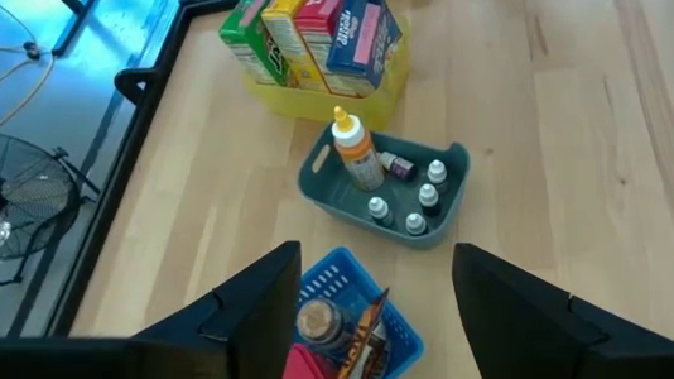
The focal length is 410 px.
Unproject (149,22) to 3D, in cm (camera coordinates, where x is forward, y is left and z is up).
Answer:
(245.5, 113.5, 101.3)

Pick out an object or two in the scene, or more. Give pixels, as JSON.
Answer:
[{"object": "blue mesh basket", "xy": [365, 335]}]

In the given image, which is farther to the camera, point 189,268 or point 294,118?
point 294,118

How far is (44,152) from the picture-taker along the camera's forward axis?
1.519m

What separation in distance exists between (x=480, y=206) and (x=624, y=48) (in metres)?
0.241

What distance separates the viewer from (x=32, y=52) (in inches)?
103.68

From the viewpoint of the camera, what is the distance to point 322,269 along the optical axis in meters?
0.365

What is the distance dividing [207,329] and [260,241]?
405 millimetres

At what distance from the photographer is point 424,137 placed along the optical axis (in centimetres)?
45.9

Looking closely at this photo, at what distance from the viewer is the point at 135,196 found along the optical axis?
1.805 ft

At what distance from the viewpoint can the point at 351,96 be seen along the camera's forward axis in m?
0.475

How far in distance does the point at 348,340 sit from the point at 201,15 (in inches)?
24.11

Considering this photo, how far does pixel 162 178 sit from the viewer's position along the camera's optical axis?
551 mm

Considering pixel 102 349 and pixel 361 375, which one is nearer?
pixel 102 349

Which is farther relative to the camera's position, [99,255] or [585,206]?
[99,255]

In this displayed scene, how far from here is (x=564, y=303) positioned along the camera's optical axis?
71 millimetres

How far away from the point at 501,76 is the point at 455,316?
27.6 cm

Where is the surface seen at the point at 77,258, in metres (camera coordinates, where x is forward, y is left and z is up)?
(0.508, 0.325, -0.086)
